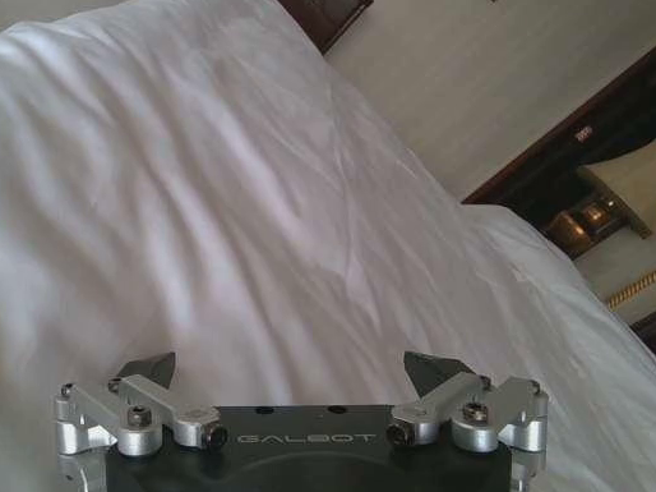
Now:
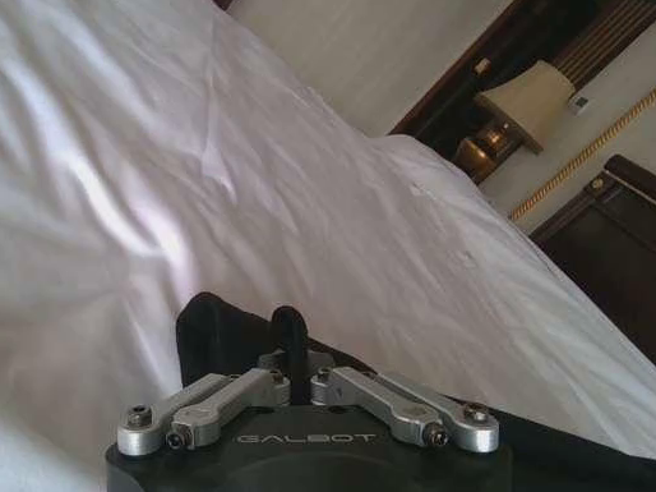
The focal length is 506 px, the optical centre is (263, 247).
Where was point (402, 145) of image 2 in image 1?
[499, 217]
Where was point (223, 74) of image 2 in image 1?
[348, 153]
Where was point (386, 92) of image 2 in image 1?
[475, 150]
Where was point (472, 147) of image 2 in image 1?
[569, 222]
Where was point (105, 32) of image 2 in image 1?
[247, 116]
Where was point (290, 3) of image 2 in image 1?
[386, 53]
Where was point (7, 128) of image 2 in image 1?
[172, 273]
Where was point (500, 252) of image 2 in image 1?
[614, 360]
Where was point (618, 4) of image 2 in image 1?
out of view
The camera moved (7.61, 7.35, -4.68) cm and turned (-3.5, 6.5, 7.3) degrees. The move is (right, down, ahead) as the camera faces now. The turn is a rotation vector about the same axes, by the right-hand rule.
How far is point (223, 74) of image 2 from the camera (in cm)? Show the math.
Same point in image 1: (348, 153)
Lens distortion: small
With the camera's turn undone = (348, 153) rotated by (3.5, -6.5, -7.3) degrees = (276, 115)
Disparity in x = 276 - 223 = 53 px
Pixels from centre = 276 - 263 = 13 px
Depth = (focal length * move right - pixels from centre * move ahead) / disparity = (506 * 7.61 - 13 * (-4.68)) / 53 = (3850.66 - (-60.84)) / 53 = 3911.5 / 53 = 73.8 cm
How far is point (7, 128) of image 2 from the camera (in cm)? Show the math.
Same point in image 1: (172, 273)
Lens distortion: small
With the camera's turn undone = (172, 273) rotated by (3.5, -6.5, -7.3) degrees = (114, 258)
Disparity in y = 258 - 128 = 130 px
Pixels from centre = 258 - 247 = 11 px
Depth = (focal length * move down - pixels from centre * move ahead) / disparity = (506 * 7.35 - 11 * (-4.68)) / 130 = (3719.1 - (-51.48)) / 130 = 3770.58 / 130 = 29.0 cm
